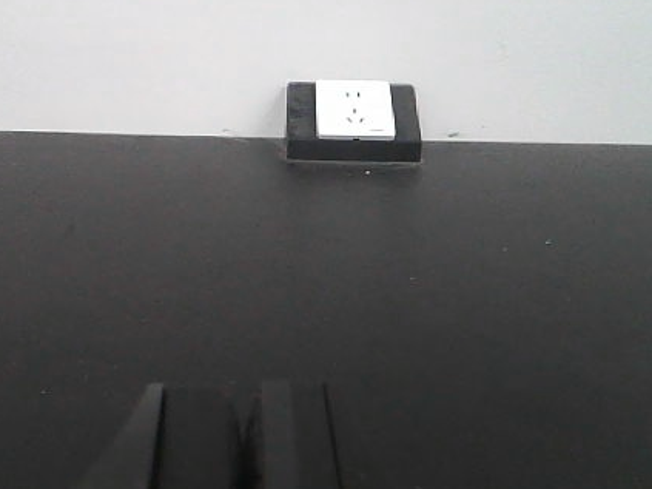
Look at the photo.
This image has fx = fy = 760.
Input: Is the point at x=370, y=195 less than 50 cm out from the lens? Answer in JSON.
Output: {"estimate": false}
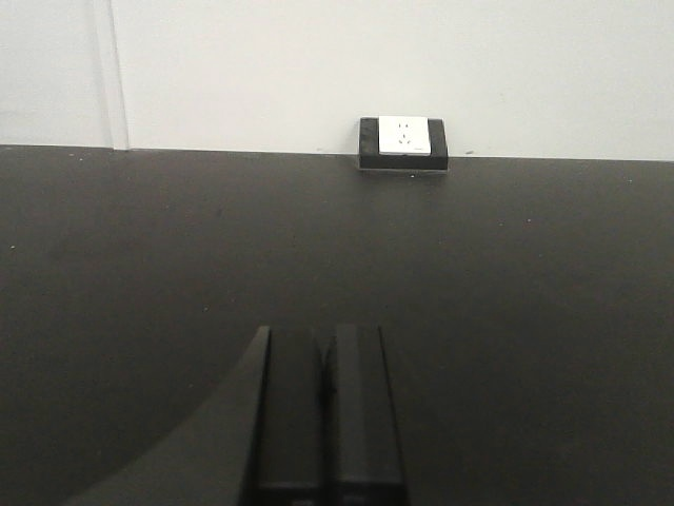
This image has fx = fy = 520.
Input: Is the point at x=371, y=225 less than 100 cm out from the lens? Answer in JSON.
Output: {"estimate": true}
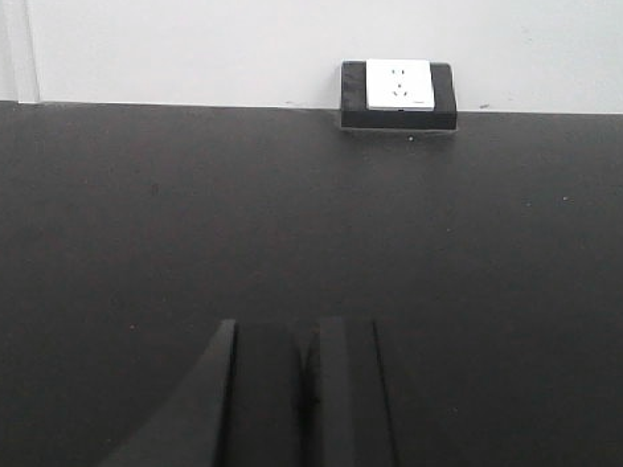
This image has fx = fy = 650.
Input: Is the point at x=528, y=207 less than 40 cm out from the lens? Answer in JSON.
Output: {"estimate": false}
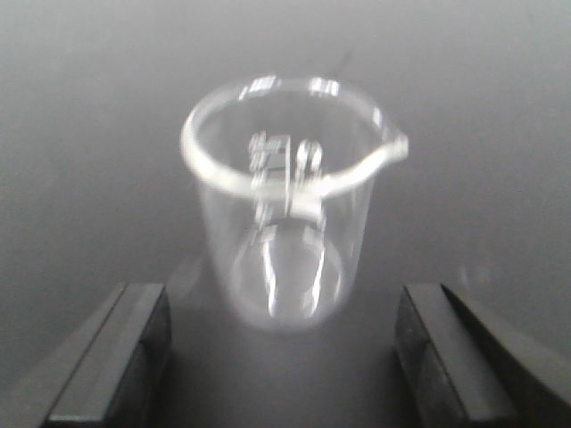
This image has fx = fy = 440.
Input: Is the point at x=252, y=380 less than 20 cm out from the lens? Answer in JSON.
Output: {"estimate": true}
